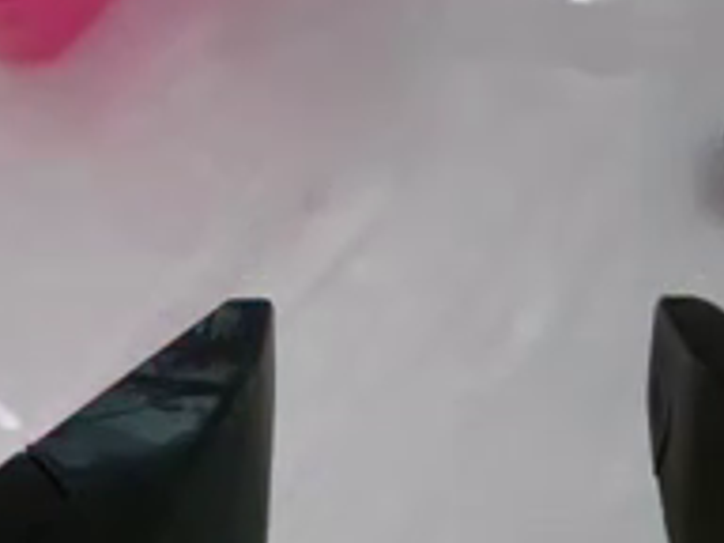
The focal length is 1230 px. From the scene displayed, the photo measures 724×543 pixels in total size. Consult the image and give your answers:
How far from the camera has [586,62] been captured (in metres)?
0.445

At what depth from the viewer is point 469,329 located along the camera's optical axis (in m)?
0.415

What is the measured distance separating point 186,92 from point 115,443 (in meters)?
0.362

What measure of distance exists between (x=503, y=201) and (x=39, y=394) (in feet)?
0.554

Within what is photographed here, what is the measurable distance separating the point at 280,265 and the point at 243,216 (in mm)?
22

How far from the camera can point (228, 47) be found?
1.427ft

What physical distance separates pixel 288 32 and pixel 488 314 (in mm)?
124

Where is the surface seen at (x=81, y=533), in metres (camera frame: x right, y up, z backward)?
(-0.015, -0.014, -0.067)

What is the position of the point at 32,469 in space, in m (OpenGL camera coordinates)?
(-0.020, -0.012, -0.075)

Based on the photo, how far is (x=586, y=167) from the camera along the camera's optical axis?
17.08 inches

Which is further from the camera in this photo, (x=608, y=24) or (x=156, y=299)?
(x=608, y=24)

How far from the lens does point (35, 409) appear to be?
397 mm

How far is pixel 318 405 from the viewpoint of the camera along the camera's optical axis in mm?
404

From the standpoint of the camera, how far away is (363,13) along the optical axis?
17.45 inches

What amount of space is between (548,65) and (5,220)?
0.200m

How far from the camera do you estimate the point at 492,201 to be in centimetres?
42.8

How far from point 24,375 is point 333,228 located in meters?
0.113

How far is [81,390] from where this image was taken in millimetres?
399

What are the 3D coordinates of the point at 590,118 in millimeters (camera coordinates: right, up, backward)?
(82, 56, -439)
